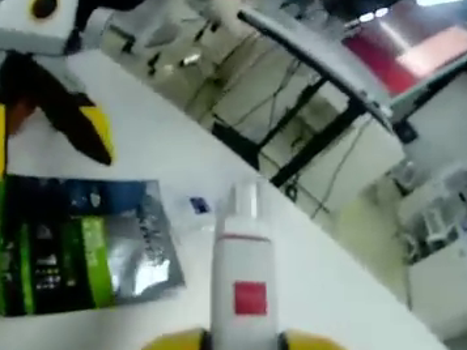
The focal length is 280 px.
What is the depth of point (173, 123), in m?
0.340
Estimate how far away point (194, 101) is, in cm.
180.6
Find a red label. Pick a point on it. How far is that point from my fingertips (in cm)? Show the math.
Where the fingertips would meet: at (267, 325), depth ~ 12.8 cm
Red label: at (250, 293), depth ~ 11.2 cm
Forward = object depth - fingertip depth = 11.2 - 12.8 = -1.6 cm
Right of the fingertips ~ -0.9 cm
Down from the fingertips ~ -2.2 cm
Total distance = sqrt(forward**2 + right**2 + down**2) = sqrt((-1.6)**2 + (-0.9)**2 + (-2.2)**2) = 2.9 cm
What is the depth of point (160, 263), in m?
0.225
